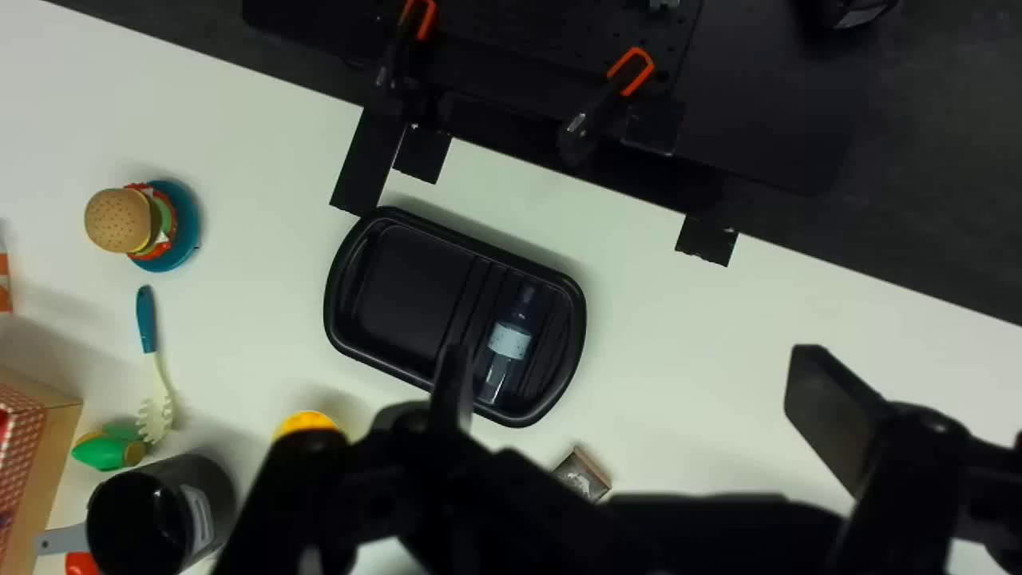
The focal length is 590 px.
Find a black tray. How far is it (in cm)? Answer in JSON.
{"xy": [424, 284], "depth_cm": 59.4}
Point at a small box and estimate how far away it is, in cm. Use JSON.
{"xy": [41, 412], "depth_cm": 59.2}
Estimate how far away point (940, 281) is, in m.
1.23
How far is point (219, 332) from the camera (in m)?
0.63
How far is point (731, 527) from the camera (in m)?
0.09
